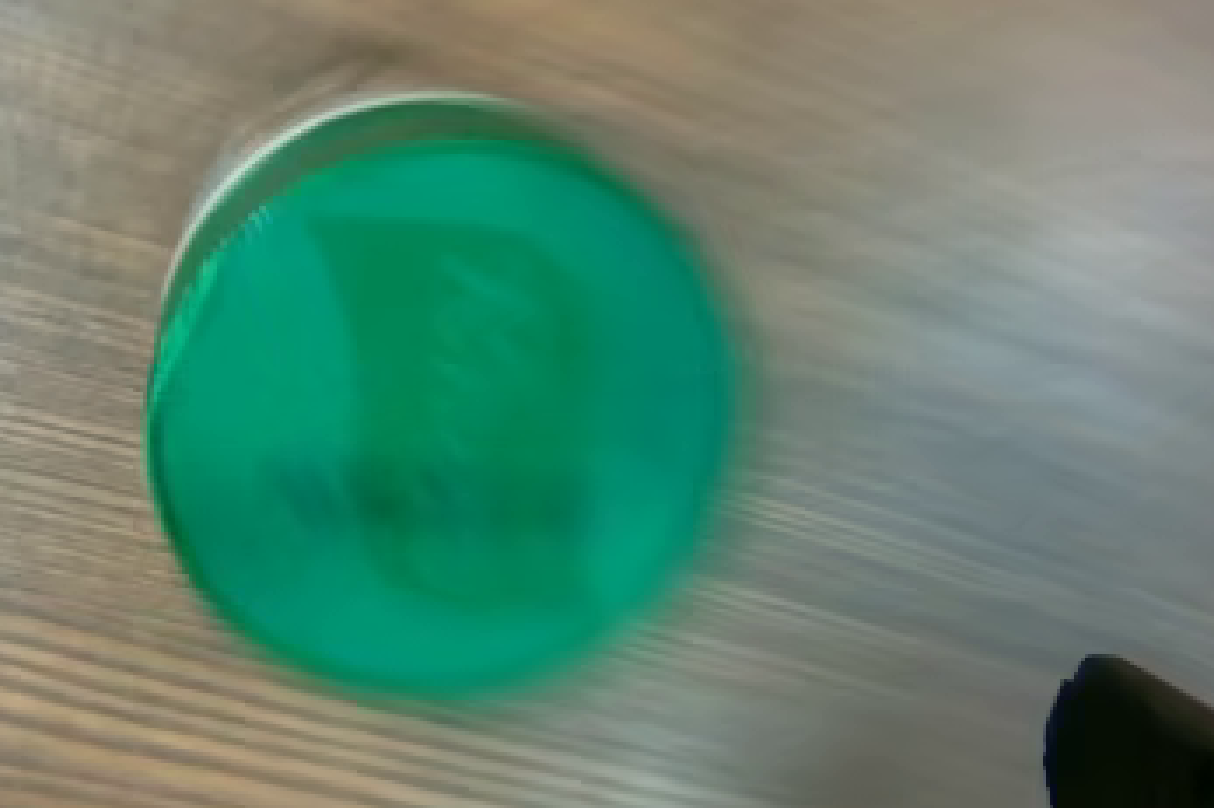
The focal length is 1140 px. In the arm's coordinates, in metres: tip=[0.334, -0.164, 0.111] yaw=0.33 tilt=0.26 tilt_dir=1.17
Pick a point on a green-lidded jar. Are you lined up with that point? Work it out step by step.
Green-lidded jar: at (442, 421)
Spot straight below the gripper: (401, 518)
Gap right in the picture ≈ 0.005 m
Gap up in the picture ≈ 0.012 m
Picture right, in the arm's axes = (cos(yaw), sin(yaw)) = (cos(0.33), sin(0.33)) = (0.946, 0.324)
Picture up, in the arm's axes = (-sin(yaw), cos(yaw)) = (-0.324, 0.946)
Move = gap right * picture right + gap up * picture up = 0.005 * (0.946, 0.324) + 0.012 * (-0.324, 0.946) = (0.001, 0.013) m
Goal = tip + move = (0.334, -0.164) + (0.001, 0.013) = (0.335, -0.151) m
Length of the move = sqrt(0.001^2 + 0.013^2) = 0.013 m
Lined up (within 0.02 m)? 0.013 < 0.02, so yes
